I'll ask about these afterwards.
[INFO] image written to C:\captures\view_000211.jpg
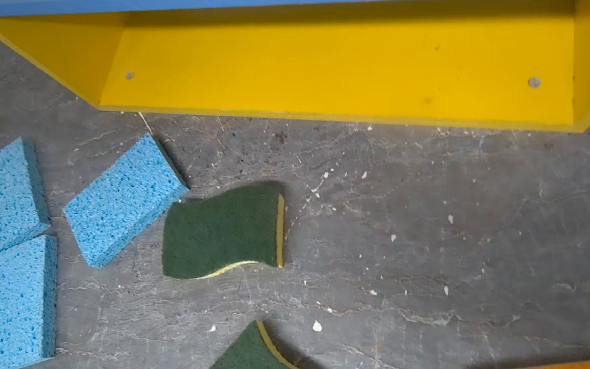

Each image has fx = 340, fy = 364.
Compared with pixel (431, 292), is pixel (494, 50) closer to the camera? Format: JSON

{"estimate": false}

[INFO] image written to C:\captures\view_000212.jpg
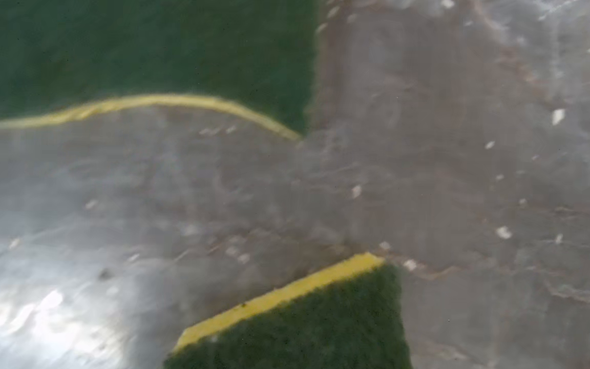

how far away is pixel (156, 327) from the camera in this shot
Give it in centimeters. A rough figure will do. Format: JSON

{"estimate_cm": 10}

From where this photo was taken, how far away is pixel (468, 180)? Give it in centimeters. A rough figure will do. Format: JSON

{"estimate_cm": 12}

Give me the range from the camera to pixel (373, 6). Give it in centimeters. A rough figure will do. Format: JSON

{"estimate_cm": 11}

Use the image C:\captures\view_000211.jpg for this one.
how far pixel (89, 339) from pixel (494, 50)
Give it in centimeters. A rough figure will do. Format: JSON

{"estimate_cm": 46}

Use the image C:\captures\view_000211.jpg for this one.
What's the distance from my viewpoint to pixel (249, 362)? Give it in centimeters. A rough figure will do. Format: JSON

{"estimate_cm": 27}

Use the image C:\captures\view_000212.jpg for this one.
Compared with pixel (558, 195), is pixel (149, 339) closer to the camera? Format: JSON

{"estimate": true}

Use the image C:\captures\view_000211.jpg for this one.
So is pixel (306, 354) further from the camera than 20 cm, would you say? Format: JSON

{"estimate": true}

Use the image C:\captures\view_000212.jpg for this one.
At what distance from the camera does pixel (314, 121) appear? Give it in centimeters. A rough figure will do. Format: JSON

{"estimate_cm": 11}

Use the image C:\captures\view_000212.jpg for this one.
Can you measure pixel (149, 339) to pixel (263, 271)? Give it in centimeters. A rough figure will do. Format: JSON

{"estimate_cm": 4}

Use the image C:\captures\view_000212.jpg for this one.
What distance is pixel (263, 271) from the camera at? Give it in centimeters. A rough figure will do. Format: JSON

{"estimate_cm": 11}

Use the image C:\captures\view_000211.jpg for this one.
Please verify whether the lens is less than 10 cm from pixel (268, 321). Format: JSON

{"estimate": false}

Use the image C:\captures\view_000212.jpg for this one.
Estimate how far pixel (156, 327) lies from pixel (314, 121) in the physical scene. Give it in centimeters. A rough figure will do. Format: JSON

{"estimate_cm": 8}

